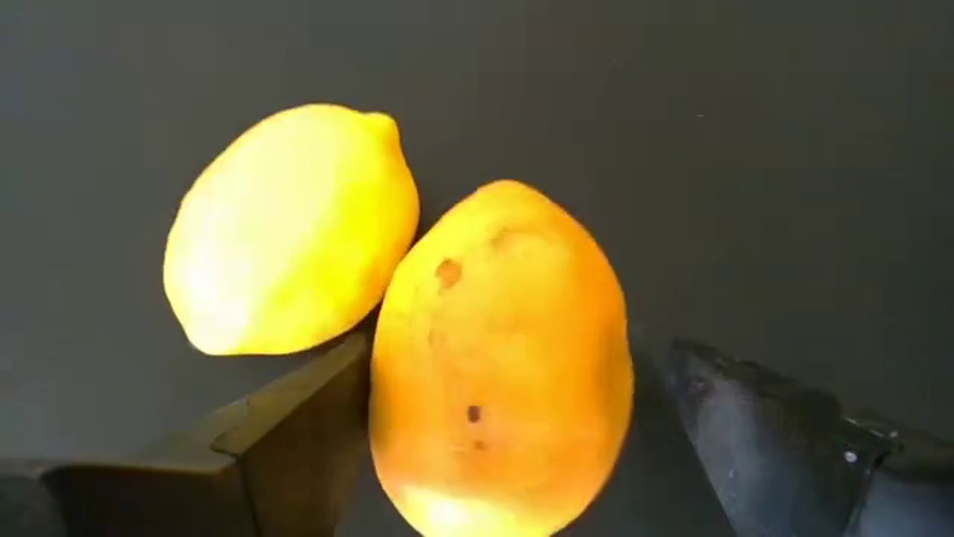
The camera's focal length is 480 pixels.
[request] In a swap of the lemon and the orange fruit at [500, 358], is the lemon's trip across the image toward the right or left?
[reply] right
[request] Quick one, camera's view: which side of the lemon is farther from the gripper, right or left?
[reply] left
